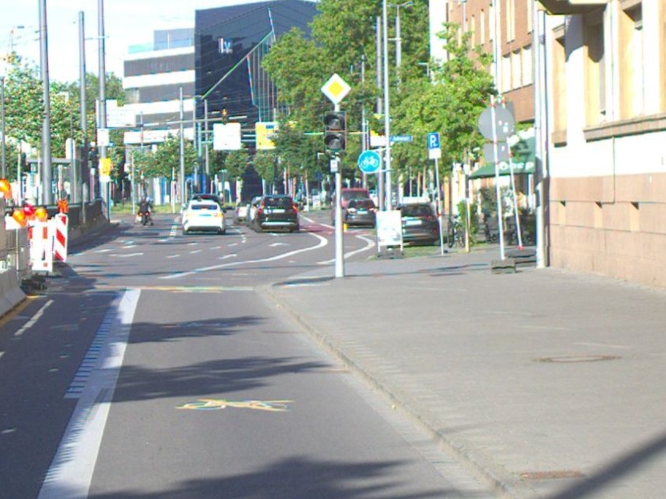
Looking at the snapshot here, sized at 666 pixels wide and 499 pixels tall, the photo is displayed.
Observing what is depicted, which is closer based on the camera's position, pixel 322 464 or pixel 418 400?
pixel 322 464

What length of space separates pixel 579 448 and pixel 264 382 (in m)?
7.47

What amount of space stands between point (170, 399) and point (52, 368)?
3.62m

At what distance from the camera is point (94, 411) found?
19701mm

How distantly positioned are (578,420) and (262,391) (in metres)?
4.81

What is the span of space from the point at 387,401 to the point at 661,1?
19.5 metres

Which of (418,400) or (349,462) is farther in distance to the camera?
(418,400)

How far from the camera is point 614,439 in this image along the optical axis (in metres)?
16.5

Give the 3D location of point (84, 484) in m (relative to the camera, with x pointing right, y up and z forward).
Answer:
(-1.33, -1.25, 14.70)

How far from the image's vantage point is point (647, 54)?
41068mm

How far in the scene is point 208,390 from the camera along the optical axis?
22.1 metres

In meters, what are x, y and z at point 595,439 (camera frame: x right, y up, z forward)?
(1.57, -1.13, 16.56)

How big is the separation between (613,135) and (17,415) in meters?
26.0

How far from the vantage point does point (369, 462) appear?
16.4 m

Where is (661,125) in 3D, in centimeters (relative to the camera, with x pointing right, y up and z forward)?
(471, 176, 3963)

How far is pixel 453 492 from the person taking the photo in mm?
14556

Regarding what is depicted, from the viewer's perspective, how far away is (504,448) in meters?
16.3

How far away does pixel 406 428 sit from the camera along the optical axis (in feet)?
60.3

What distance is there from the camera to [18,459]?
16.1 metres

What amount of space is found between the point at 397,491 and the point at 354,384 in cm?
871
